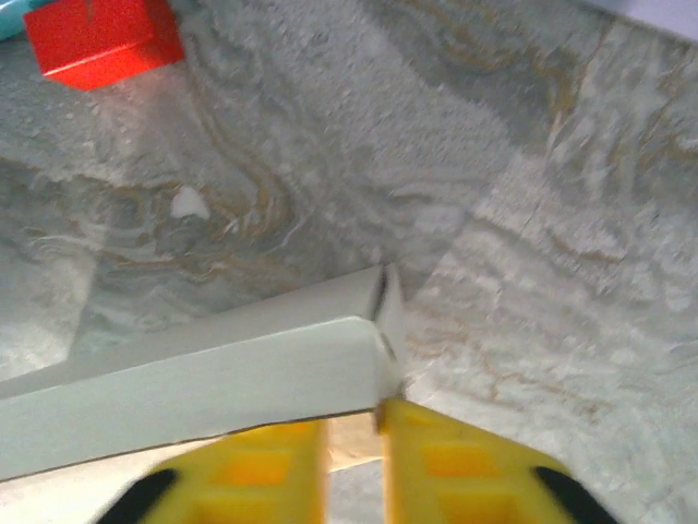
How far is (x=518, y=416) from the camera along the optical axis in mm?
227

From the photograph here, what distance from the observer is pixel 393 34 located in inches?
8.27

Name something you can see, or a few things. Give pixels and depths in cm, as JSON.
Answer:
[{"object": "small red block", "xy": [104, 38], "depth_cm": 19.4}]

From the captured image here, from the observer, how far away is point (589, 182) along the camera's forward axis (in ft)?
0.686

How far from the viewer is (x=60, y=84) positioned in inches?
9.08

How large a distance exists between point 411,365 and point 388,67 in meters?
0.154

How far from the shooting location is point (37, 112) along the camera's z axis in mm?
234

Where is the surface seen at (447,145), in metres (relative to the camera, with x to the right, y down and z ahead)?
(0.049, -0.059, 0.214)

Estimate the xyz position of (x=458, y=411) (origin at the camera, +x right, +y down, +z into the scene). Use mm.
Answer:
(58, 80, 230)

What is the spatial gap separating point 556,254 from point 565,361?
0.057 metres

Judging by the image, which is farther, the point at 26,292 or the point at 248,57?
the point at 26,292

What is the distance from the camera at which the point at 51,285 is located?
245 millimetres

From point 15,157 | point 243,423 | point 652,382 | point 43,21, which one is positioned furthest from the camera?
point 15,157

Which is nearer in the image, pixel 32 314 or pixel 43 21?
pixel 43 21

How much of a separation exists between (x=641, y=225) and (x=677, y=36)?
0.289 ft

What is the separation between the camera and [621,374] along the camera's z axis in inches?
8.60

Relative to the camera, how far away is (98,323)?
0.245 m

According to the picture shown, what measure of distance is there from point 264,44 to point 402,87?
2.94 inches
